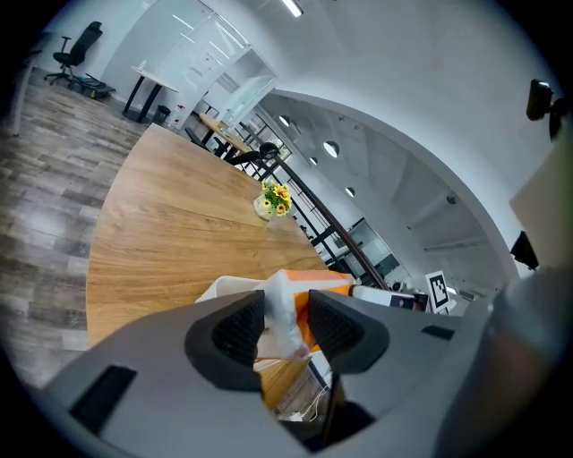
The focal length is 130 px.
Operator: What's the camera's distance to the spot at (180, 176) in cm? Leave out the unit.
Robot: 35.3
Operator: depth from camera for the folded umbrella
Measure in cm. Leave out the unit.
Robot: No folded umbrella visible
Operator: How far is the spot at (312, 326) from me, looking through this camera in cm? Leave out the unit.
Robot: 9.2
